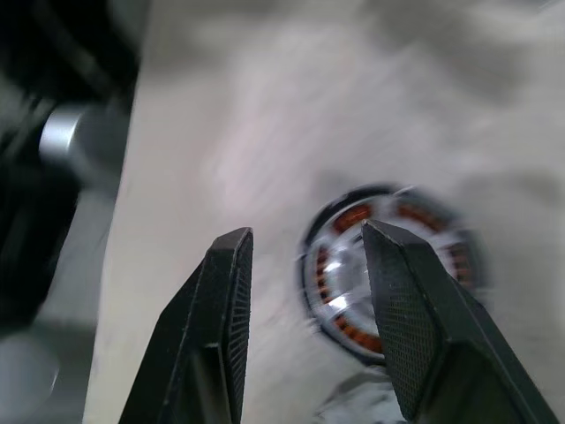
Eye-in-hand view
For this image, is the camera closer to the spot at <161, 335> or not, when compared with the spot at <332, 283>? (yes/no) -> Yes.
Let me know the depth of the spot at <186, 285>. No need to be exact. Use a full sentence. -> As far as I can tell, the spot at <186, 285> is 69 mm from the camera.
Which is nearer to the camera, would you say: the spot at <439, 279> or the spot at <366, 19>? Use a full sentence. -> In the depth comparison of the spot at <439, 279> and the spot at <366, 19>, the closer one is the spot at <439, 279>.
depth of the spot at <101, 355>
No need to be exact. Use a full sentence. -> The distance between the lens and the spot at <101, 355> is 180 mm.
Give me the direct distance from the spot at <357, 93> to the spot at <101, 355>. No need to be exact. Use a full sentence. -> A straight line from the spot at <357, 93> to the spot at <101, 355> would be 212 mm long.
